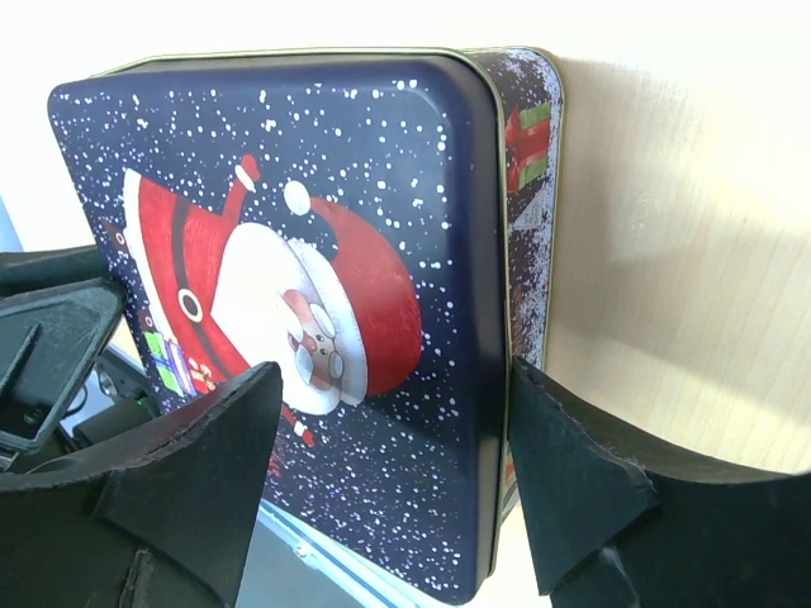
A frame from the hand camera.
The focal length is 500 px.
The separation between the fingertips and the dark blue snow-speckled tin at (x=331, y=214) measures 5 cm.
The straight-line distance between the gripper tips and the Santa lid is 3 cm.
